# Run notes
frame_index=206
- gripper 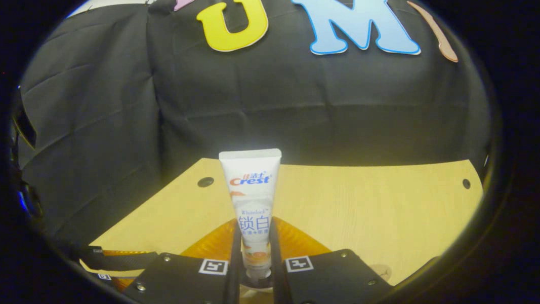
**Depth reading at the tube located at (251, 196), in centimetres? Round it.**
10 centimetres

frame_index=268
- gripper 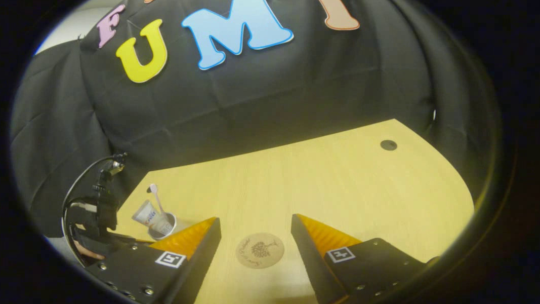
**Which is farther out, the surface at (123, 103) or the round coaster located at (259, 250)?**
the surface at (123, 103)

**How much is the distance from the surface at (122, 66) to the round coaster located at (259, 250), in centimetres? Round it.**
97 centimetres

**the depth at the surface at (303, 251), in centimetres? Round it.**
10 centimetres

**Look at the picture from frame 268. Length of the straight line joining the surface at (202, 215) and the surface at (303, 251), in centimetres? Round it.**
30 centimetres

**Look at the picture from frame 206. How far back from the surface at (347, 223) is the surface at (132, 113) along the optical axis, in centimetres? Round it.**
36 centimetres

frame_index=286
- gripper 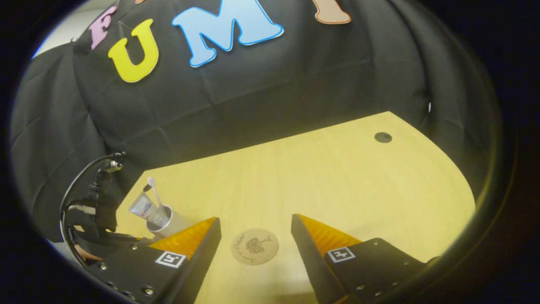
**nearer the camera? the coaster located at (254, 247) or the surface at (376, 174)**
the coaster located at (254, 247)

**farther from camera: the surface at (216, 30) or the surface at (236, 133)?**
the surface at (236, 133)

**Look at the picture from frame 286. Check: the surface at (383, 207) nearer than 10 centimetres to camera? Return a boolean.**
false

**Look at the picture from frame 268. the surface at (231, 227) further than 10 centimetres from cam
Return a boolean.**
true

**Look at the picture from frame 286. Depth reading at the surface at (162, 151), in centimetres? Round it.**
70 centimetres

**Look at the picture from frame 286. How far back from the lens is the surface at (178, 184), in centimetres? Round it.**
46 centimetres

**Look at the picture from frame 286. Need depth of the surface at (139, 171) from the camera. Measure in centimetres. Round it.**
78 centimetres

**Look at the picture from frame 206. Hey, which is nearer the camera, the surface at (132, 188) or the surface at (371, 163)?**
the surface at (371, 163)

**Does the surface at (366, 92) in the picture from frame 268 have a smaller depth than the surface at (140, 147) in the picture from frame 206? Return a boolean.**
true

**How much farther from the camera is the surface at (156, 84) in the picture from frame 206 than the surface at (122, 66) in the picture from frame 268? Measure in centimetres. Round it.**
24 centimetres

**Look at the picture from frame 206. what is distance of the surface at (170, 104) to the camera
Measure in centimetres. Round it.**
72 centimetres

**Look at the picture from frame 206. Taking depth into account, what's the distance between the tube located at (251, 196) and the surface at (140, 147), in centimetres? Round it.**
88 centimetres

